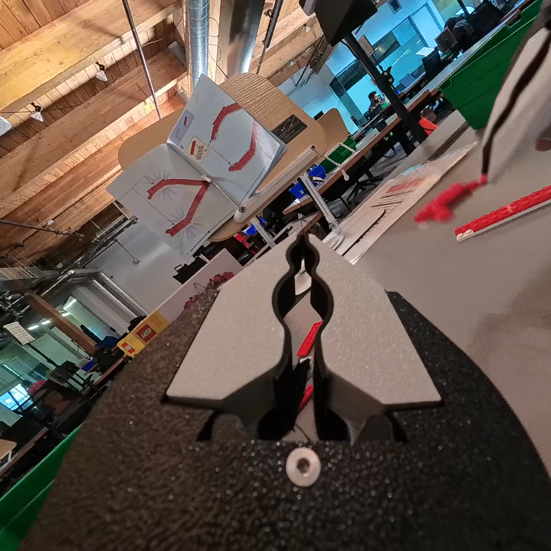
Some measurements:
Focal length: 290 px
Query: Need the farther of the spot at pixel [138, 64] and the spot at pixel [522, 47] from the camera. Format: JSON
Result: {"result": "spot at pixel [138, 64]"}
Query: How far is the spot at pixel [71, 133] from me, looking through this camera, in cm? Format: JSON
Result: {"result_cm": 396.2}
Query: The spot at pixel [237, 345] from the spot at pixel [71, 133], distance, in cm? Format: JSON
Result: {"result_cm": 504.1}
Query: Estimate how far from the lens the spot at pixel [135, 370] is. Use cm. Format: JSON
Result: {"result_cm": 7.4}
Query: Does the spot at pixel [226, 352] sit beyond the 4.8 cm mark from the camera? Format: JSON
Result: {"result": true}
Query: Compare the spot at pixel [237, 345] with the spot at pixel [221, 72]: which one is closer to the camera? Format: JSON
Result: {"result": "spot at pixel [237, 345]"}
